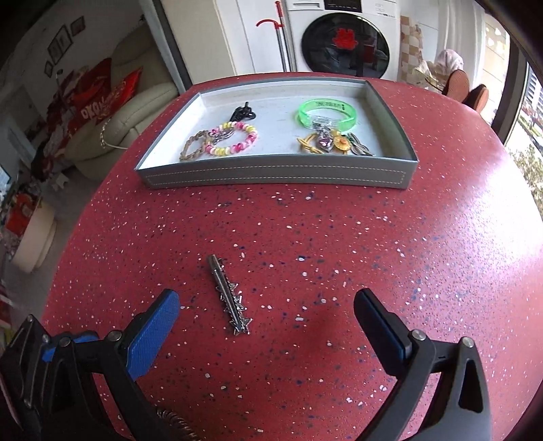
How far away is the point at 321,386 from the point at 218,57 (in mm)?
1169

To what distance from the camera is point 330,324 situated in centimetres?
12.5

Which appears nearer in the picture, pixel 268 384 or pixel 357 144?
pixel 268 384

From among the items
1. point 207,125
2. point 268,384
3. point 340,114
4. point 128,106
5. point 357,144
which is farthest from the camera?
point 128,106

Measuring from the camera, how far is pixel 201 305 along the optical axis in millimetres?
148

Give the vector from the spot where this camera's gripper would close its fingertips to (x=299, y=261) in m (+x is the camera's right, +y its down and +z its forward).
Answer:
(0.024, -0.015, 0.024)

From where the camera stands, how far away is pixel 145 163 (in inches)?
8.41

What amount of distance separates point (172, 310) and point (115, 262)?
5.62 inches

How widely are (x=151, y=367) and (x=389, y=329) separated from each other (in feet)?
0.56

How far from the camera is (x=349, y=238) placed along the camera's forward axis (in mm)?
154

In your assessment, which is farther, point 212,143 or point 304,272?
point 212,143

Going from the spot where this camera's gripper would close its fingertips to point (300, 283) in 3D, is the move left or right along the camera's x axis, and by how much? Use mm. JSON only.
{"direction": "right", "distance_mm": 24}

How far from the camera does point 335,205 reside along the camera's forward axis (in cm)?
17.2

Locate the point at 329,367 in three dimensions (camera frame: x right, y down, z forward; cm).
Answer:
(4.1, 8.8, 11.0)

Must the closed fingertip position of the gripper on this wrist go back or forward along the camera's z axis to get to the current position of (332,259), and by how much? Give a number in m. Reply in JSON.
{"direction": "forward", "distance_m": 0.019}

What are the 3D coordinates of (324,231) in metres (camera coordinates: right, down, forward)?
(0.047, 0.000, 0.161)

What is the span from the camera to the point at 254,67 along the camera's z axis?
100.2cm

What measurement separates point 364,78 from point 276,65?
3.101ft

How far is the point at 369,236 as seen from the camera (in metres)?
0.15

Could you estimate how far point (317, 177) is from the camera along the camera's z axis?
6.97 inches

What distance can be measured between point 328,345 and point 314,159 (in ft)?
0.46

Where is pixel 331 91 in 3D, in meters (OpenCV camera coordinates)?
(0.106, -0.226, 0.270)

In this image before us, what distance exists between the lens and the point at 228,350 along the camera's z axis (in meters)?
0.13

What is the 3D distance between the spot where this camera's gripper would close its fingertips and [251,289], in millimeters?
23

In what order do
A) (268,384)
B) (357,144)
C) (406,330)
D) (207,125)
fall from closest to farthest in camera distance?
(406,330) → (268,384) → (357,144) → (207,125)

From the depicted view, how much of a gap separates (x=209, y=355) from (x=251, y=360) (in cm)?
3.1

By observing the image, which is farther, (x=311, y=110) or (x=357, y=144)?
(x=311, y=110)
